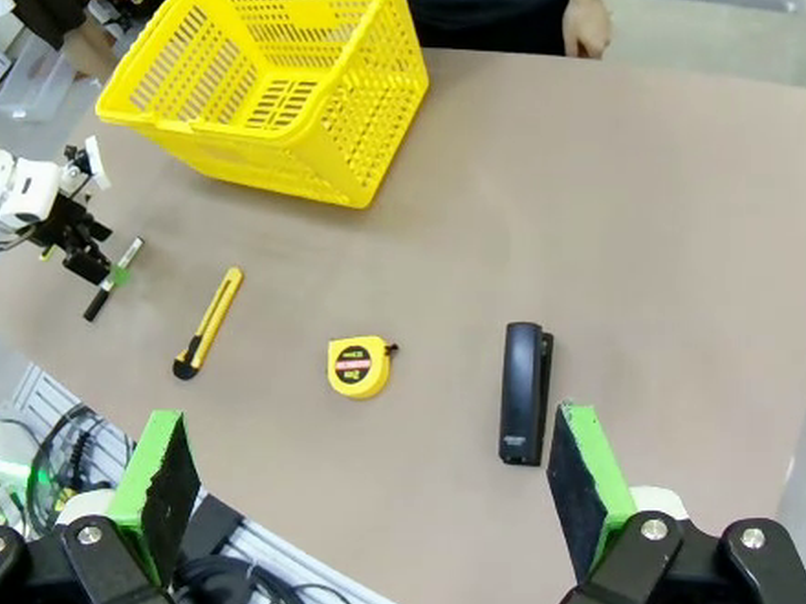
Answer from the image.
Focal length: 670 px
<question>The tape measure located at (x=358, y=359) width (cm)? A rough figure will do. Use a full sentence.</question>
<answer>The estimated width of the tape measure located at (x=358, y=359) is 6cm.</answer>
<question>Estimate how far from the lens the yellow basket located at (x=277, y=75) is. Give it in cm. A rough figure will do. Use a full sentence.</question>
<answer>The yellow basket located at (x=277, y=75) has a depth from the camera of 93cm.</answer>
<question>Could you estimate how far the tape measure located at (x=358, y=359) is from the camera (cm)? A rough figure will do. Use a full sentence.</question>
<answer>The range from the camera to the tape measure located at (x=358, y=359) is 63cm.</answer>
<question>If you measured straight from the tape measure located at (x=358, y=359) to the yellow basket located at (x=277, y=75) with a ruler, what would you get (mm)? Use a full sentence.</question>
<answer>The yellow basket located at (x=277, y=75) lies at a distance from the tape measure located at (x=358, y=359) of about 470mm.</answer>
